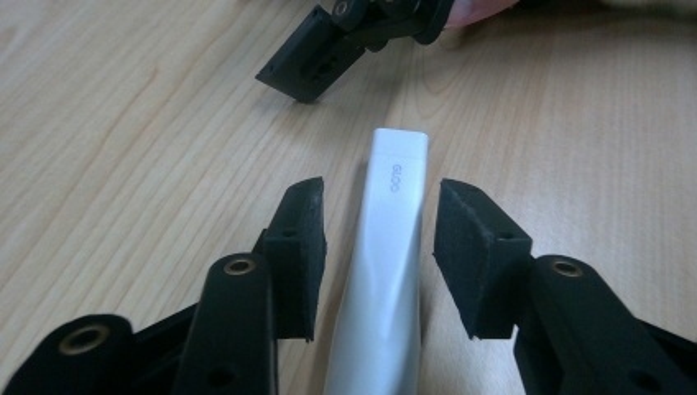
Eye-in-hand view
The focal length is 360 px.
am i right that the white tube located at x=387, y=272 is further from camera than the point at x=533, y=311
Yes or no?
yes

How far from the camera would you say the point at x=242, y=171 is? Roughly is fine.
The point at x=242, y=171 is at a depth of 14 centimetres.

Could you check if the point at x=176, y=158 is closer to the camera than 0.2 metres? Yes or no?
yes

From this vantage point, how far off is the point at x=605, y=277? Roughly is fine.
In this image, the depth of the point at x=605, y=277 is roughly 12 centimetres.

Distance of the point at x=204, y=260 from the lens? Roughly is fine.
The distance between the lens and the point at x=204, y=260 is 13 centimetres.

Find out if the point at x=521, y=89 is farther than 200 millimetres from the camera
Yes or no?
no

